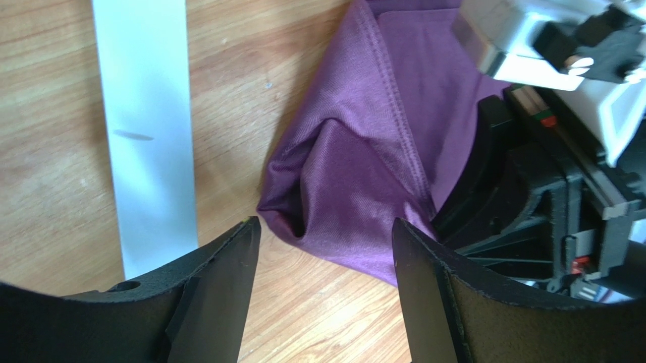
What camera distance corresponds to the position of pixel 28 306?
3.8 cm

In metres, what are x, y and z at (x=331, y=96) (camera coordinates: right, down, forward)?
(0.002, -0.045, 0.168)

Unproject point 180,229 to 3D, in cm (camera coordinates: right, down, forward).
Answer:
(-6.2, 1.9, 13.8)

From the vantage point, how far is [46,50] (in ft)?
0.388

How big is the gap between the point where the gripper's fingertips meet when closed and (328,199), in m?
0.026

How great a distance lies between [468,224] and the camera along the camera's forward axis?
0.601ft

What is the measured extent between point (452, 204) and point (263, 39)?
5.42 inches

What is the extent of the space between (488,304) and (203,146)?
134 mm

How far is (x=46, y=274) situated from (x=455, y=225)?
20.2 centimetres

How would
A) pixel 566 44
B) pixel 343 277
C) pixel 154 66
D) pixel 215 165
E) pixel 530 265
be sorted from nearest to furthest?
pixel 566 44 < pixel 154 66 < pixel 215 165 < pixel 530 265 < pixel 343 277

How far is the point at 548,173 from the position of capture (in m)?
0.125

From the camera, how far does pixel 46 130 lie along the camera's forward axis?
0.405ft

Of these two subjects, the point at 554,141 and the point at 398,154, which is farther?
the point at 398,154

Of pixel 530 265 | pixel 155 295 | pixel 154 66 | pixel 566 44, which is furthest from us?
pixel 530 265

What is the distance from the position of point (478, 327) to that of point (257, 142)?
0.428ft

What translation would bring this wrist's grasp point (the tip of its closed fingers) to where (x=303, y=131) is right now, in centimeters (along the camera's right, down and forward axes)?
(-1.2, -4.6, 2.0)

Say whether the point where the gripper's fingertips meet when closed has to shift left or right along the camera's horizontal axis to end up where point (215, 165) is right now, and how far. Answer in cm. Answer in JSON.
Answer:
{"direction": "left", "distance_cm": 5.3}

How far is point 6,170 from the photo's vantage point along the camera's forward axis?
0.394 feet

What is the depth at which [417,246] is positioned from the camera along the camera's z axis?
11.0 centimetres

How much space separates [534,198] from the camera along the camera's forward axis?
0.129 metres

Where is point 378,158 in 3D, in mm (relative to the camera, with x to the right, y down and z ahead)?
(29, -15, 190)

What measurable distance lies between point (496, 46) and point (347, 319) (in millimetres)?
191

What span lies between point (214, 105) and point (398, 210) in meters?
0.113

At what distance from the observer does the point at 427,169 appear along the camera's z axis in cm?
22.9

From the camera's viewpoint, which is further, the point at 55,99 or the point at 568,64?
the point at 55,99

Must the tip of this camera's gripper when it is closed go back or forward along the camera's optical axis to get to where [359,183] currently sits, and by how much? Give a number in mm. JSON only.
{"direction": "forward", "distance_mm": 32}

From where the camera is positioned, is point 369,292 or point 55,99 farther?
point 369,292
